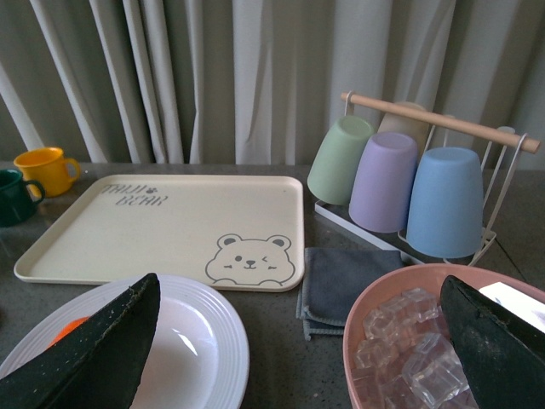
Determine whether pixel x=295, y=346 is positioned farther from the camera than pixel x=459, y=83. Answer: No
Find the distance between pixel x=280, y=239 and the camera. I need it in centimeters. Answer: 48.5
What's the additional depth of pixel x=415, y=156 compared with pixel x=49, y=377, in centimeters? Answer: 31.0
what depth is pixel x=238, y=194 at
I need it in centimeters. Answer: 59.6
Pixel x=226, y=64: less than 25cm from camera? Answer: No
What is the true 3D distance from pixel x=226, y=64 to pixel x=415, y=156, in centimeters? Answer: 38.6
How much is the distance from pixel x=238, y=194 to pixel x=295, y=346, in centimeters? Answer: 31.2
